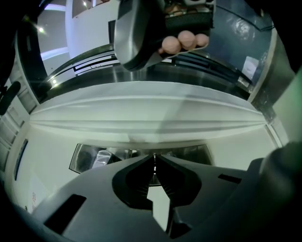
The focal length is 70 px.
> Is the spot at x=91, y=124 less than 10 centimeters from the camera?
nope
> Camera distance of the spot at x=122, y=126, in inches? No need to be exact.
5 inches
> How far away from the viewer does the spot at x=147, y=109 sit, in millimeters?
156 millimeters
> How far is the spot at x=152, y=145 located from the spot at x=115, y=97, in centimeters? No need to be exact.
15 centimeters
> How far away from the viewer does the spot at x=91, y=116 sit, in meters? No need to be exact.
0.15 meters
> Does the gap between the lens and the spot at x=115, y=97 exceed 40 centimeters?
nope
